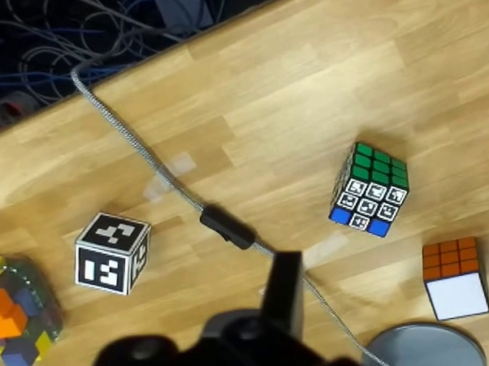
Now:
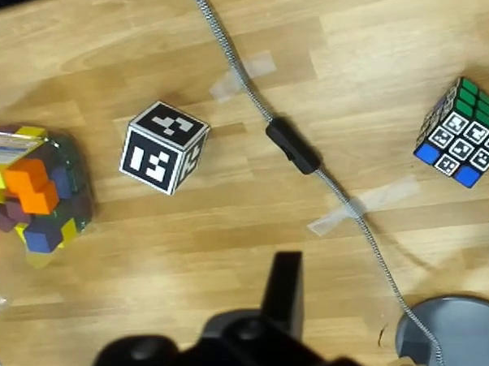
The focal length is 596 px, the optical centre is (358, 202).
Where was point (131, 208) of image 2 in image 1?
[97, 309]
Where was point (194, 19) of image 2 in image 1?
[114, 138]
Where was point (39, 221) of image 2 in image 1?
[13, 342]
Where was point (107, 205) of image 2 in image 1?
[74, 311]
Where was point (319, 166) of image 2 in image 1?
[255, 240]
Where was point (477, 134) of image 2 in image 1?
[376, 192]
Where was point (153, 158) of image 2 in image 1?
[104, 267]
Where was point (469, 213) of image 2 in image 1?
[396, 251]
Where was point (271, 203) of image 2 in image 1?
[221, 279]
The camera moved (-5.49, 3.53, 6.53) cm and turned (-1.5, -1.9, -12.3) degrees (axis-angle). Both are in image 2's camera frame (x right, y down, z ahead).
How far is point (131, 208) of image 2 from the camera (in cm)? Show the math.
Same point in image 1: (97, 309)
Lens distortion: small
Without the rotation = (97, 309) rotated by (1.5, 1.9, 12.3) degrees = (106, 237)
Disparity in y = 237 − 208 = 29 px
Pixels from centre = 237 − 202 = 35 px
Depth = (focal length × move down − pixels from centre × move ahead) ÷ disparity = (596 × 3.53 − 35 × 6.53) ÷ 29 = (2103.88 − 228.55) ÷ 29 = 1875.33 ÷ 29 = 64.7 cm
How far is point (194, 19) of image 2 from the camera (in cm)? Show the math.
Same point in image 1: (114, 138)
Lens distortion: small
Without the rotation = (114, 138) rotated by (1.5, 1.9, 12.3) degrees = (156, 75)
Disparity in y = 75 − 19 = 56 px
Pixels from centre = 75 − 202 = -127 px
Depth = (focal length × move down − pixels from centre × move ahead) ÷ disparity = (596 × 3.53 − (-127) × 6.53) ÷ 56 = (2103.88 − (-829.31)) ÷ 56 = 2933.19 ÷ 56 = 52.4 cm
